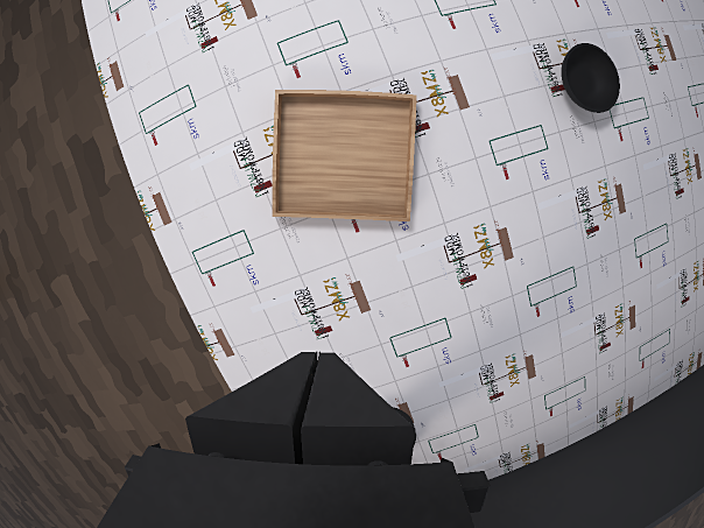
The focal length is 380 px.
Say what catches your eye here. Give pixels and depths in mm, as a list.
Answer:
- bowl (590,78): 340 mm
- tray (343,154): 368 mm

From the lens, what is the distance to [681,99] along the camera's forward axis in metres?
0.342

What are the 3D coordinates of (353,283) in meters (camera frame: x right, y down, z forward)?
(0.002, 0.021, 0.407)

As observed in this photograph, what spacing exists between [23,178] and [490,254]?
1.607m

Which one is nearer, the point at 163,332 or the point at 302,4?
the point at 302,4

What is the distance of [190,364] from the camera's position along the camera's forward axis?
49.15 inches

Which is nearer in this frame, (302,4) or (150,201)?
(302,4)

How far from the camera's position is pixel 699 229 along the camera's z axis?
0.390 meters

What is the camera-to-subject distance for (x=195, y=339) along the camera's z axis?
1.222 m

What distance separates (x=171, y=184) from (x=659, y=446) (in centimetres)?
74.5

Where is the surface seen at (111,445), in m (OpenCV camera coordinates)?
(-1.130, 0.855, 1.381)

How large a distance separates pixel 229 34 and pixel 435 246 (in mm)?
319

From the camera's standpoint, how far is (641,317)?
1.393 ft

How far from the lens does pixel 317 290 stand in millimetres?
409

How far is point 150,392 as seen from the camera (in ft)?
4.222

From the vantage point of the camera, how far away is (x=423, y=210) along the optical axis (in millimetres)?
386

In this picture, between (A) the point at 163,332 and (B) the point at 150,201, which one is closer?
(B) the point at 150,201

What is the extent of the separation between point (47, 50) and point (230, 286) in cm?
140.1
